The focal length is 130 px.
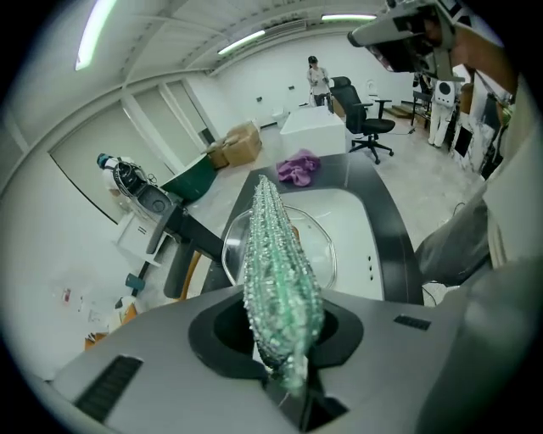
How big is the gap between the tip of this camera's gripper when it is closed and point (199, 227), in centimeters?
19.7

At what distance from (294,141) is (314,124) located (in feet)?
1.093

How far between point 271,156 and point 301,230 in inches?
98.90

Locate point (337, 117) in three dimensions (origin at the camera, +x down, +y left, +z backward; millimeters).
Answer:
(-1309, -839, -1292)

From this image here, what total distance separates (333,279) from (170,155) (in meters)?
3.333

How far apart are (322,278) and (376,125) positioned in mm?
1971

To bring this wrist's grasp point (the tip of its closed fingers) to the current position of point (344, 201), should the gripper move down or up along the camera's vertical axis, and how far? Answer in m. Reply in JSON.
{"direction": "up", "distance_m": 0.099}

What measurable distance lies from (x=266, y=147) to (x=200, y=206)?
2013 millimetres

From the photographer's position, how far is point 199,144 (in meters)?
2.862

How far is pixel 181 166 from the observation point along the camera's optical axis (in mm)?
2437

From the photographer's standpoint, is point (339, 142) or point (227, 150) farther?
point (227, 150)

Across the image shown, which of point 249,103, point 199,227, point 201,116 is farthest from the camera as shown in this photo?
point 249,103

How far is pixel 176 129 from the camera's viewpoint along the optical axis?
2230 millimetres

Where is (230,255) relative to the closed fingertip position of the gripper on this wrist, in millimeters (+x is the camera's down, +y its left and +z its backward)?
(38, 111, -192)

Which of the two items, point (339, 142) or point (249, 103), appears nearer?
point (339, 142)

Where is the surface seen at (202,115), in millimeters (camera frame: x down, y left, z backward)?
(-3034, 2041, -2889)

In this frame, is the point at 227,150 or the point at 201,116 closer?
the point at 227,150

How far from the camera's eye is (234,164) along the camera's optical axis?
267.3cm

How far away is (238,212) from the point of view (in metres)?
0.412

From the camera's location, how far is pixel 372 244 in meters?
0.220

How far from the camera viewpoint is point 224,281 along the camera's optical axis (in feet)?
0.870

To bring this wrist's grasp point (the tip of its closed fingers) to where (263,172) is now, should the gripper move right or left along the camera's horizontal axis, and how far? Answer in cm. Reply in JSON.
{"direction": "left", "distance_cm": 4.4}

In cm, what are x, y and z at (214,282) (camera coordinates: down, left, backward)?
(15.3, 13.8, -27.3)

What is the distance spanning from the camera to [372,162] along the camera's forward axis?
140.0 centimetres

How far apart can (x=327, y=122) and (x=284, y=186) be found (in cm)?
145.8

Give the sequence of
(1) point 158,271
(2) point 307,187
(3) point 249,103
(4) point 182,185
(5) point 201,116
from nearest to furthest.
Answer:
(2) point 307,187 → (1) point 158,271 → (4) point 182,185 → (5) point 201,116 → (3) point 249,103

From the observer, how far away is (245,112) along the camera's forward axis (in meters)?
3.868
